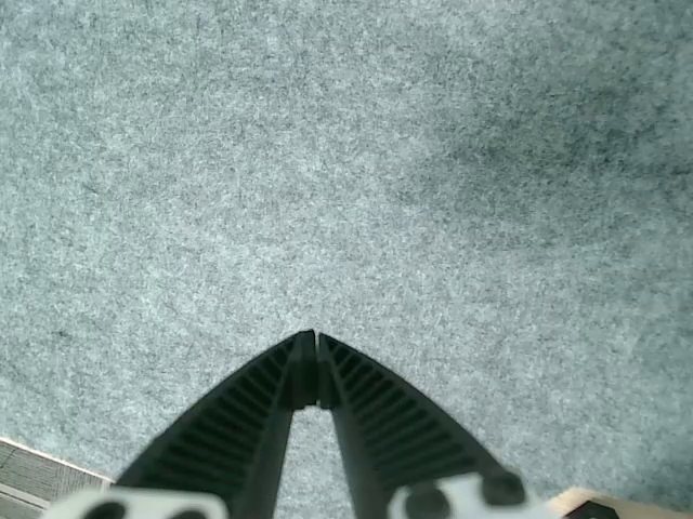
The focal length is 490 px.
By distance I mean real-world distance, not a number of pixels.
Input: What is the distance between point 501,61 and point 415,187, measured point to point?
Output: around 2.4 inches
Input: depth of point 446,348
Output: around 9.2 inches
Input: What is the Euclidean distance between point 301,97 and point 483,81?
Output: around 3.1 inches
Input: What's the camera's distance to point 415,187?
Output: around 8.6 inches
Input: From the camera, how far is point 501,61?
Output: around 8.0 inches
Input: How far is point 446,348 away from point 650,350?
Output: around 3.5 inches
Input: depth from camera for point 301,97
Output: around 8.6 inches
